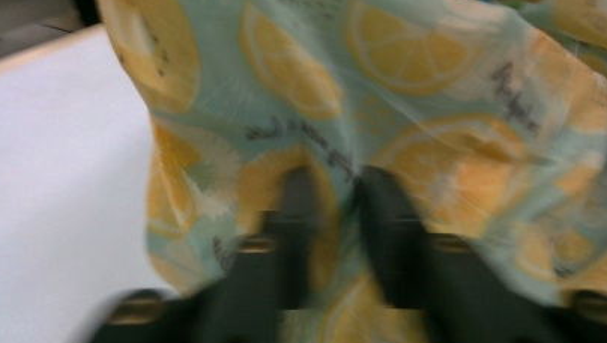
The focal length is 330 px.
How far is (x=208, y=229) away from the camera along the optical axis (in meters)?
0.123

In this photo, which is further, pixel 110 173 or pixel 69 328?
pixel 110 173

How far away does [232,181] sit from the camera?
0.391ft

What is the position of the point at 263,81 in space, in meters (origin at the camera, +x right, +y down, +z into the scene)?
(-0.012, -0.026, 0.096)

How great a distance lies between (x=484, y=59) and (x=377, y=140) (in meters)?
0.043

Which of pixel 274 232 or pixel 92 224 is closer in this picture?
pixel 274 232

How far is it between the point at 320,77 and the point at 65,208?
21.6 cm

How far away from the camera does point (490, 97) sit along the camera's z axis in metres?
0.114

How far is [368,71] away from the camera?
4.15 inches

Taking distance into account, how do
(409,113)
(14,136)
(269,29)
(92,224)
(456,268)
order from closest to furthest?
(456,268) → (269,29) → (409,113) → (92,224) → (14,136)

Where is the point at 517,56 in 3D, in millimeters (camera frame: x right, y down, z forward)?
(74, -40, 112)

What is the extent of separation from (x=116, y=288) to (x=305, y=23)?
0.179 metres

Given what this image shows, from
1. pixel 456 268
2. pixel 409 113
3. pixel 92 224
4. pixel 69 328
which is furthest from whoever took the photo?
pixel 92 224

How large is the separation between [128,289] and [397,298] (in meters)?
0.167

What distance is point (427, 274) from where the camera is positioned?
0.070 metres

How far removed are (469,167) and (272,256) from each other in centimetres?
9.2

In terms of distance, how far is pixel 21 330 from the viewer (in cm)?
16.7

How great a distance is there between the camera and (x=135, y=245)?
207 millimetres

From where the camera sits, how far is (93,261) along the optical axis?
0.196m

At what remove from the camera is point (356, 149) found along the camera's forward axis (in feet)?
0.365

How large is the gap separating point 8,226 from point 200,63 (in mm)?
204

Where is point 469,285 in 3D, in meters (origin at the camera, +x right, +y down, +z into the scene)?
(0.031, 0.021, 0.060)

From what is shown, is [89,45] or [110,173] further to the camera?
[89,45]
